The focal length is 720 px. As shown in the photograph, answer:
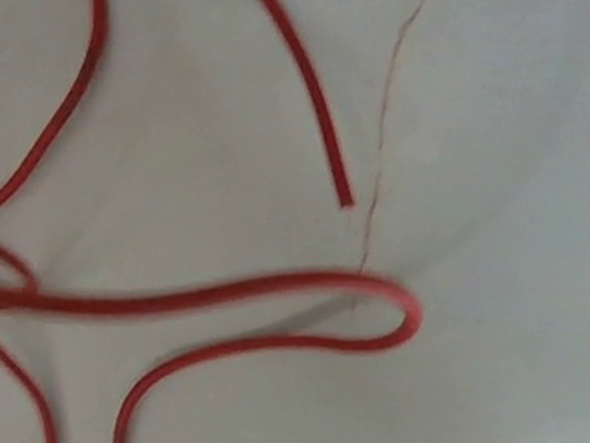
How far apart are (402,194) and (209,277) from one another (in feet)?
0.164

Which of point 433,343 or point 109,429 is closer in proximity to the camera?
point 433,343

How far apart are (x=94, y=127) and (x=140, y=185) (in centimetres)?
1.8

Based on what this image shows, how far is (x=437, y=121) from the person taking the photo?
0.149 metres

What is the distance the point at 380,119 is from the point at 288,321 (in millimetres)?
50

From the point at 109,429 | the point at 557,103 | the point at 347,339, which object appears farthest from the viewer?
the point at 109,429

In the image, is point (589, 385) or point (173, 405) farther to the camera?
point (173, 405)

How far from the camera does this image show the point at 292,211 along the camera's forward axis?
162 millimetres

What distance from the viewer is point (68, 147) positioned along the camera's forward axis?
17.7 cm

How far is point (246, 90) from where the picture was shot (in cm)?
16.1

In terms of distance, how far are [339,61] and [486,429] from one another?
0.086m

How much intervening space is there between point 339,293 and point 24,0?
10.3 cm

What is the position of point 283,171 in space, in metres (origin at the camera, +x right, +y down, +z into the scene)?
(-0.003, -0.011, 0.161)

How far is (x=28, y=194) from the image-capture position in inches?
7.21

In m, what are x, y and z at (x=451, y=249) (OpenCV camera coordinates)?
(0.033, 0.006, 0.153)

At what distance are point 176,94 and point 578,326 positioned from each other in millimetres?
100

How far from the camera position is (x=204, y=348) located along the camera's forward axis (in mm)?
175

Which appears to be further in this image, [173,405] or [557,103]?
[173,405]

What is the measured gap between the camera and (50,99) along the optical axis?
0.176 m

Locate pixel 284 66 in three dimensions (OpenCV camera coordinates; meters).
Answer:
(-0.002, -0.033, 0.157)

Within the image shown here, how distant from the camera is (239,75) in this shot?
16.1 centimetres

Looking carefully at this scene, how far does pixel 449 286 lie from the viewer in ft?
0.505

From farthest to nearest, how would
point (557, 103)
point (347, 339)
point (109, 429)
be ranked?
point (109, 429) > point (347, 339) > point (557, 103)
